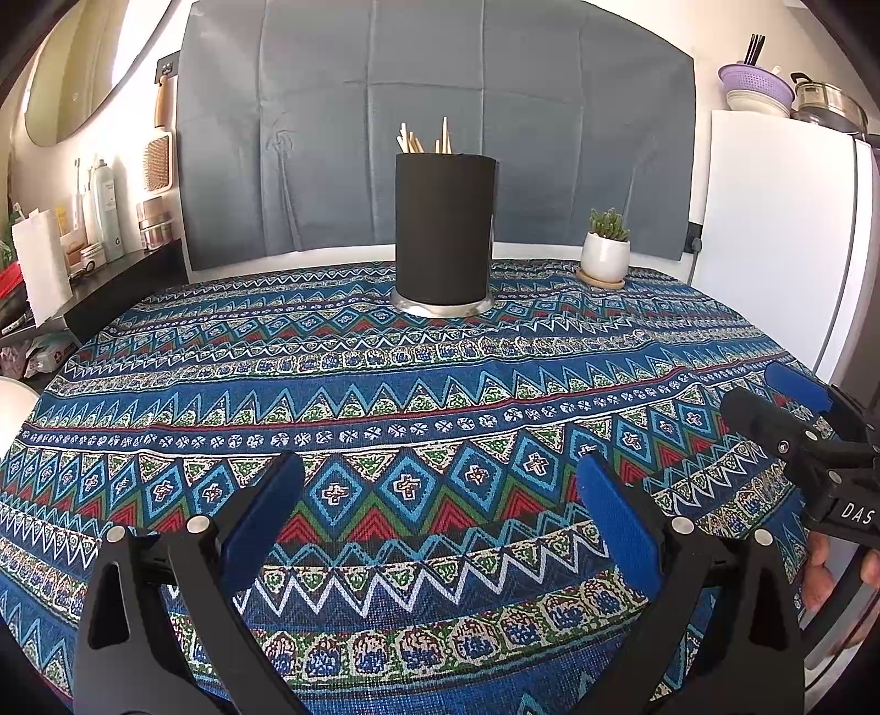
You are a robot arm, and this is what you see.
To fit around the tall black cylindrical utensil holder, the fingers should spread 0.096 m.
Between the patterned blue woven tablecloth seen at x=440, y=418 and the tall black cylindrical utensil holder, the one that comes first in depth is the patterned blue woven tablecloth.
